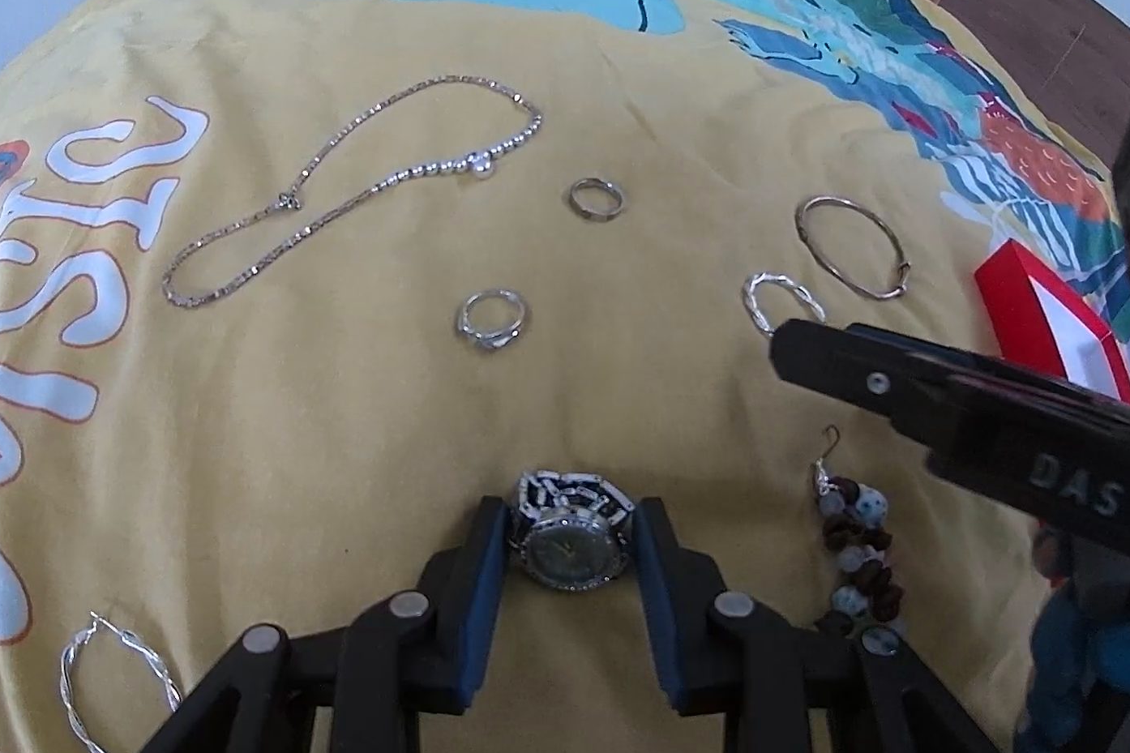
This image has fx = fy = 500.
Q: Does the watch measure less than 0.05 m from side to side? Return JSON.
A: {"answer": true}
